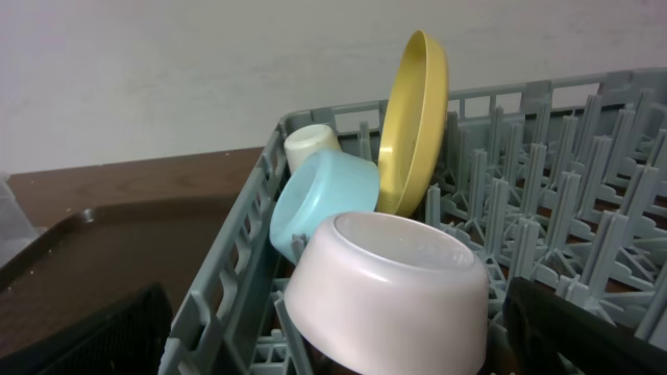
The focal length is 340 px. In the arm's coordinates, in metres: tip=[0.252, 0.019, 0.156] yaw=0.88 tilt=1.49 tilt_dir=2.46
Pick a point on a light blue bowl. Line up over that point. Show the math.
Light blue bowl: pixel (331, 188)
Going straight down, the gripper lands: below the picture
Gap right in the picture ≈ -0.008 m
Gap up in the picture ≈ 0.161 m
Picture right, in the arm's axes = (cos(yaw), sin(yaw)) = (cos(0.88), sin(0.88)) = (0.637, 0.771)
Picture up, in the arm's axes = (-sin(yaw), cos(yaw)) = (-0.771, 0.637)
Move = gap right × picture right + gap up × picture up = -0.008 × (0.637, 0.771) + 0.161 × (-0.771, 0.637) = (-0.129, 0.096) m
Target = tip + move = (0.252, 0.019) + (-0.129, 0.096) = (0.123, 0.115) m
Length of the move = √((-0.129)² + 0.096²) = 0.161 m
Lined up already (within 0.02 m)? 0.161 ≥ 0.02, so no
